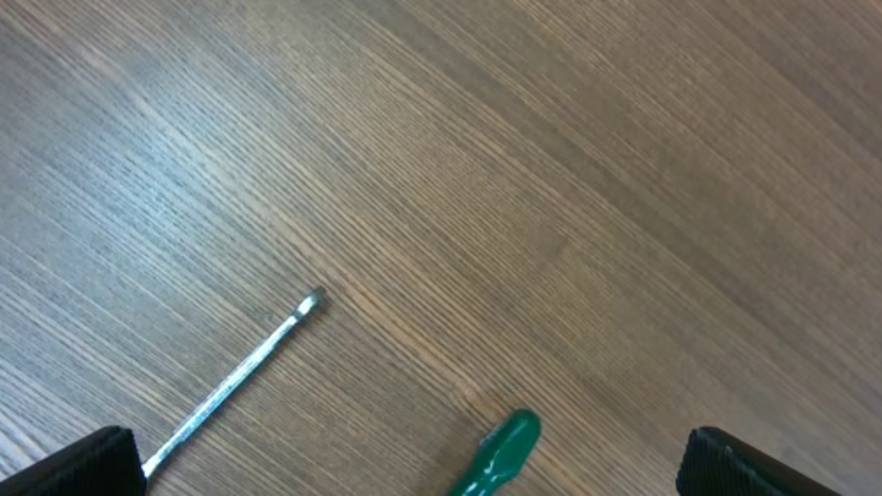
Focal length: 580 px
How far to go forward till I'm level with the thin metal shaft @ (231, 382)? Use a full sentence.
Ignoring sideways offset, the thin metal shaft @ (231, 382) is ahead of the fingertips along the approach axis by 12.6 cm.
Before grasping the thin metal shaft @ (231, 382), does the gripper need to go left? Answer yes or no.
Yes
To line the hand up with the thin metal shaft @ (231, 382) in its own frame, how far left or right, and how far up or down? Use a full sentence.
The alignment correction needed for the thin metal shaft @ (231, 382) in the gripper's frame is 7.9 cm left and 8.7 cm down.
